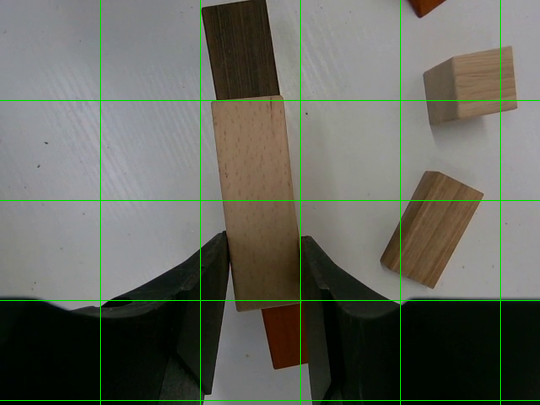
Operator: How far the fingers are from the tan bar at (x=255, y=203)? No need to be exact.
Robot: ~0.02 meters
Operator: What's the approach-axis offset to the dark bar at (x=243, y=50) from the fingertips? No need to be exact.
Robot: ~0.07 meters
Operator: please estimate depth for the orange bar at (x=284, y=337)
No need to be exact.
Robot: ~0.17 meters
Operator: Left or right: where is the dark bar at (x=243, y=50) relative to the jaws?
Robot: left
